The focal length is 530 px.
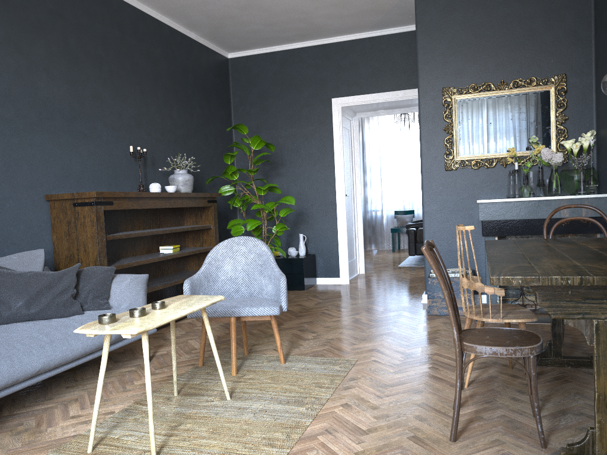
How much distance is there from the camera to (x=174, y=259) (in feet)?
17.7

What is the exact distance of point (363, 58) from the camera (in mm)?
6261

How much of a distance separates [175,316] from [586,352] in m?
2.54

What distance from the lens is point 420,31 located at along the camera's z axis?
4.94 m

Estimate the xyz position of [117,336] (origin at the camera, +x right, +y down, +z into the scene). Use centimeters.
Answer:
(-111, 60, 312)

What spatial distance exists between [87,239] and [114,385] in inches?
47.0

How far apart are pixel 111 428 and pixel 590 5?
15.9 ft

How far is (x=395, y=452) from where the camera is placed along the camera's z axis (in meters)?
2.09

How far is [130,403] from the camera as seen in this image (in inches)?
110

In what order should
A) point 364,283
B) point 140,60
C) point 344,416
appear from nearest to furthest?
point 344,416 → point 140,60 → point 364,283

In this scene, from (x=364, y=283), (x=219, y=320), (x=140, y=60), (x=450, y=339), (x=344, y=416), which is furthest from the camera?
(x=364, y=283)

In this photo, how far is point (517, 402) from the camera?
253 cm

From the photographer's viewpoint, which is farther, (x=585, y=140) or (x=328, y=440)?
(x=585, y=140)

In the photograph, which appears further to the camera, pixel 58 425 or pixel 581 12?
pixel 581 12

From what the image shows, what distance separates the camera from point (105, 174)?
4500mm

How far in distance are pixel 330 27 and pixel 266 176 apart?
6.41 ft

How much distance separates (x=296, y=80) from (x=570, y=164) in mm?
3366

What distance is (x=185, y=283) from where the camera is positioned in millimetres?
3262

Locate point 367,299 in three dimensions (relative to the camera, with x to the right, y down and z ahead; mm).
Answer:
(662, 655, 5408)

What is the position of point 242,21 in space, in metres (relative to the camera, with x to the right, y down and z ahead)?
(-0.66, -2.30, 5.64)

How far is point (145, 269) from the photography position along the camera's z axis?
16.1 ft

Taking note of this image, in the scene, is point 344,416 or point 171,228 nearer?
point 344,416

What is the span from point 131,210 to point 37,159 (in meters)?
1.06
